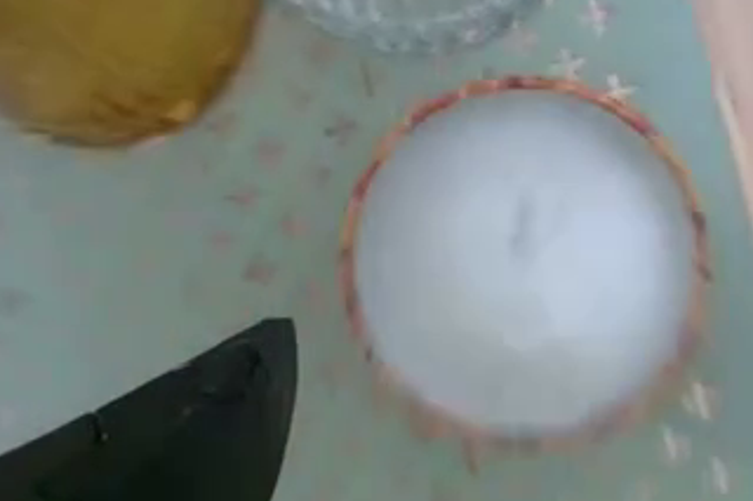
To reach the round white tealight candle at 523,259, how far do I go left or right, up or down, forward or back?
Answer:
left by 0.1 inches, then up by 0.3 inches, then forward by 0.7 inches
